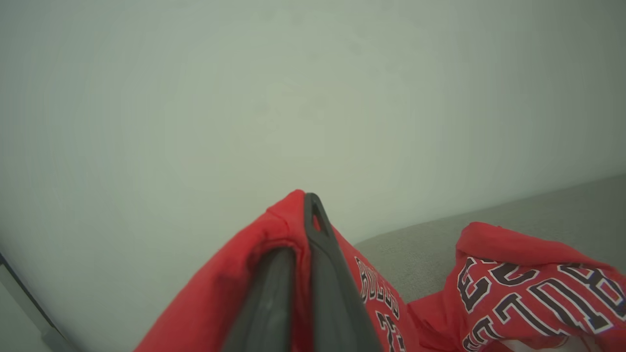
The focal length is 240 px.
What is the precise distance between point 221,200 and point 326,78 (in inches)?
14.20

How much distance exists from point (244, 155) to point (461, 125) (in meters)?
0.469

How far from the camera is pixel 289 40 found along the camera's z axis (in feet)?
1.446

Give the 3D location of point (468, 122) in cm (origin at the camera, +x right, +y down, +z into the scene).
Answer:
(32.9, -11.4, 49.4)

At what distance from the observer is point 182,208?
0.567 meters

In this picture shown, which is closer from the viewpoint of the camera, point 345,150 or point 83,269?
point 345,150

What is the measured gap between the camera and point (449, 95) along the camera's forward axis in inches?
18.66

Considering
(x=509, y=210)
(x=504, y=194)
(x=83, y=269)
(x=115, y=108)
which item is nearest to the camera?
(x=509, y=210)

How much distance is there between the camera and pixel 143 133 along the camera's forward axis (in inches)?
19.82

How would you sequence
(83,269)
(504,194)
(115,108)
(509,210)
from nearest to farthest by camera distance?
(509,210) < (115,108) < (504,194) < (83,269)

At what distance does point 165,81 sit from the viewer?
0.465 meters

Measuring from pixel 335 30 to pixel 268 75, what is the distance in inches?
5.94

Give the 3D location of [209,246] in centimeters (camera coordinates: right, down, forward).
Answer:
(-26.3, 17.8, 60.4)

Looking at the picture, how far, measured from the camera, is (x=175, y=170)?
0.533 meters

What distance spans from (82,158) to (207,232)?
1.069 ft

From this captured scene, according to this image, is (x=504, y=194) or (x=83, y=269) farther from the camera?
(x=83, y=269)

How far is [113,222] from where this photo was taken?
1.896ft

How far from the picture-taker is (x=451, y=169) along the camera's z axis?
0.534 meters

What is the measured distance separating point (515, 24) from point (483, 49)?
70mm

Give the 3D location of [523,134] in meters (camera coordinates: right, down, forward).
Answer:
(0.457, -0.093, 0.500)

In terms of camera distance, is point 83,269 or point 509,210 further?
point 83,269

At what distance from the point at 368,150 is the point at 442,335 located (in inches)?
13.92

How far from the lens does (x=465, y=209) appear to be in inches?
18.43
